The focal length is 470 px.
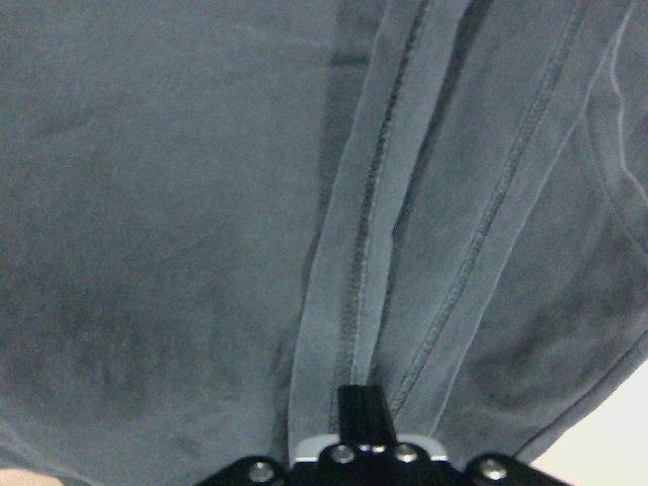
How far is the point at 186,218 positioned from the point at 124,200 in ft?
0.070

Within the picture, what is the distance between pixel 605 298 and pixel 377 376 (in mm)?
113

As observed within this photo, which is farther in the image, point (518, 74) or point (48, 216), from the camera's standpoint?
point (518, 74)

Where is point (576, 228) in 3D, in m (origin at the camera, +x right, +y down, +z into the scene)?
(0.113, -0.006, 0.210)

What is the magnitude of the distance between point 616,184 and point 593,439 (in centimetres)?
12.1

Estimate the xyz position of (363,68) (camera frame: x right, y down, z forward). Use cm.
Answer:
(1.5, -6.7, 18.1)

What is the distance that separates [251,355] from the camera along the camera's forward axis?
0.176 m

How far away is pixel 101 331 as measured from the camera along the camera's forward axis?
16.3 centimetres

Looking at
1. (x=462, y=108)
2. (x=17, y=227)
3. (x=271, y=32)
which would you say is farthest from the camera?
(x=462, y=108)

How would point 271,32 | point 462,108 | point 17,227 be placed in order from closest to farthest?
point 17,227 < point 271,32 < point 462,108

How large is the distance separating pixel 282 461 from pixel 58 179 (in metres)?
0.130

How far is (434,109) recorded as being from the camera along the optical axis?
192mm

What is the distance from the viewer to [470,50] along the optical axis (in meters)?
0.196

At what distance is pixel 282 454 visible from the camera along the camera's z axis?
181 millimetres

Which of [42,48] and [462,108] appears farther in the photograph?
[462,108]

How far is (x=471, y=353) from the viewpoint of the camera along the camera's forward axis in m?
0.201

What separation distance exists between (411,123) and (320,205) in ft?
0.154

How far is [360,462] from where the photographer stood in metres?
0.106

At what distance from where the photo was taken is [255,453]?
0.180 m

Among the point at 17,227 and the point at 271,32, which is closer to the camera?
the point at 17,227

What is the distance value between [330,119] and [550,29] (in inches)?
4.14

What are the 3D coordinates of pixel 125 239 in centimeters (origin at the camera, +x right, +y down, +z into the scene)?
(-6.9, -0.1, 16.1)

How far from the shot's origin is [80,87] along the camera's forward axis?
0.157 m
